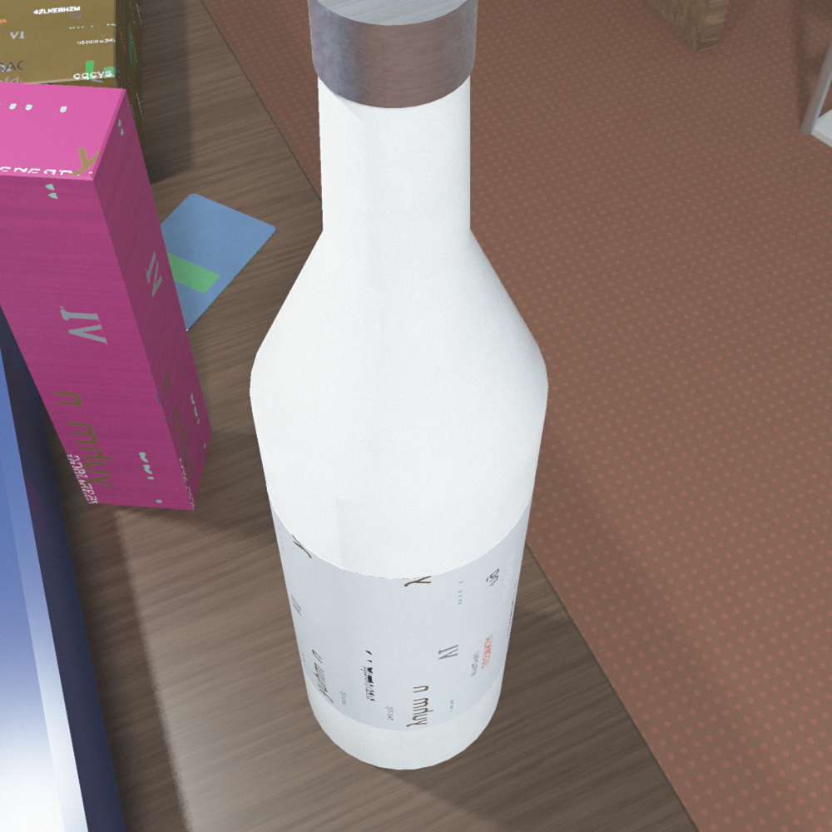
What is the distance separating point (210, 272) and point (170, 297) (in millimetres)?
142

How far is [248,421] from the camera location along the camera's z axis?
510 mm

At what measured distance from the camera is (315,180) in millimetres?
1683

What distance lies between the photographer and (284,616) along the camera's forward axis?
0.453 metres

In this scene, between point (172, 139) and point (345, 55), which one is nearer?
point (345, 55)

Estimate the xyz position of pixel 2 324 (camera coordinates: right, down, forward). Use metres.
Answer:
(-0.170, -0.038, 0.465)

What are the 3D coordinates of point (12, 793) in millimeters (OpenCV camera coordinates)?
(-146, 136, 409)

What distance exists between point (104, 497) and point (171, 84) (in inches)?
11.12

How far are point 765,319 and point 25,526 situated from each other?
1.297 meters

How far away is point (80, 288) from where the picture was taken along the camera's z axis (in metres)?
0.370

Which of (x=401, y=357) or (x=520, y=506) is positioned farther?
(x=520, y=506)

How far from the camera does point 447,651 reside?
0.339 m

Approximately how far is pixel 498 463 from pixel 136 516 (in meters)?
0.254

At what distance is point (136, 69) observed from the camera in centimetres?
63.1

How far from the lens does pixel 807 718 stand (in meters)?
1.198

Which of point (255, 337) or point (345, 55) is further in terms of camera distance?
point (255, 337)

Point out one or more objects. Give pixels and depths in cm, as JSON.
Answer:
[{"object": "box", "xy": [97, 295], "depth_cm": 37.2}]

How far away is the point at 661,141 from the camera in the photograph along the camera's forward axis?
5.692ft
